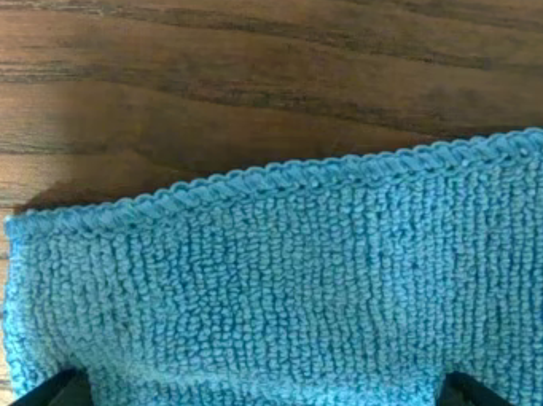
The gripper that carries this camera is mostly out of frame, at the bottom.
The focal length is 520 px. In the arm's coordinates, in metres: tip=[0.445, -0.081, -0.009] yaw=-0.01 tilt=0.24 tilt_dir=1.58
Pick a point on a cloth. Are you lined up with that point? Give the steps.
Cloth: at (266, 300)
Going straight down, the gripper lands at: (253, 399)
Error right in the picture ≈ 0.002 m
Error up in the picture ≈ 0.021 m
Picture right, in the arm's axes = (cos(yaw), sin(yaw)) = (cos(-0.01), sin(-0.01)) = (1.000, -0.010)
Picture up, in the arm's axes = (-sin(yaw), cos(yaw)) = (0.010, 1.000)
Move = error right × picture right + error up × picture up = 0.002 × (1.000, -0.010) + 0.021 × (0.010, 1.000) = (0.002, 0.021) m
Target = tip + move = (0.445, -0.081) + (0.002, 0.021) = (0.447, -0.060) m
Length of the move = √(0.002² + 0.021²) = 0.021 m
Lined up (within 0.02 m)? 0.021 ≥ 0.02, so no
